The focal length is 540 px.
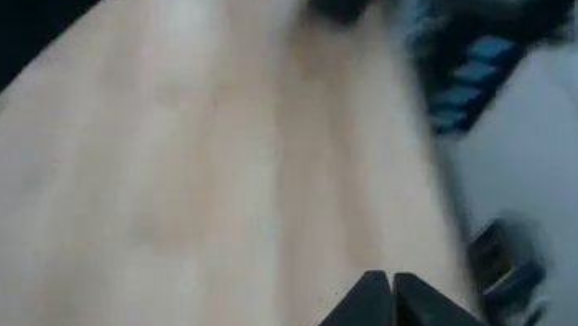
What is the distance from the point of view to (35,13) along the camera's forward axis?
0.598 feet

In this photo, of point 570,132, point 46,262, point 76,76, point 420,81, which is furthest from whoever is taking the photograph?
point 570,132

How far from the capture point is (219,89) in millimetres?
421

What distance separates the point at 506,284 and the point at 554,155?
7.020 feet

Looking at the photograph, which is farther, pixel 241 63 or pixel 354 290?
pixel 241 63

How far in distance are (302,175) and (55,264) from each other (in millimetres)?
172

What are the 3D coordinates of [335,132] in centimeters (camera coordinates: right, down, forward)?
(3.8, -2.4, 43.5)

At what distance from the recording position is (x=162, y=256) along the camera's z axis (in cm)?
30.6

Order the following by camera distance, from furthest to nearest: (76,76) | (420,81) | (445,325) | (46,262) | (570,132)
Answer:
(570,132) > (420,81) > (76,76) > (46,262) > (445,325)

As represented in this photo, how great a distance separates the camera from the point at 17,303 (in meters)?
0.264

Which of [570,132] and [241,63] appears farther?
[570,132]

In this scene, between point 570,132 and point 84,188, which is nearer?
point 84,188

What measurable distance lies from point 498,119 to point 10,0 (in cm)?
233.5

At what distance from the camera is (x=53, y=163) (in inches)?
12.80

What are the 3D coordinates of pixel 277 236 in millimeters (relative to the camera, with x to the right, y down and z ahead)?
(-7, 47, 342)

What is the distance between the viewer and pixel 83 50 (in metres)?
0.399

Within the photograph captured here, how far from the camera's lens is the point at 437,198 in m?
0.420

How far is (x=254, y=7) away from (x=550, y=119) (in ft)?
7.511

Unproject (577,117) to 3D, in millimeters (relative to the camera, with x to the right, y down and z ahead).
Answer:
(1433, -228, 2534)

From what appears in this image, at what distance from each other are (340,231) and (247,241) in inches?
2.66

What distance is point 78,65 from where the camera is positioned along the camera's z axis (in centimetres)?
38.7

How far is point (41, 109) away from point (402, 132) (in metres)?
0.279

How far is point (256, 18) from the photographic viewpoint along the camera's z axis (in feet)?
1.679
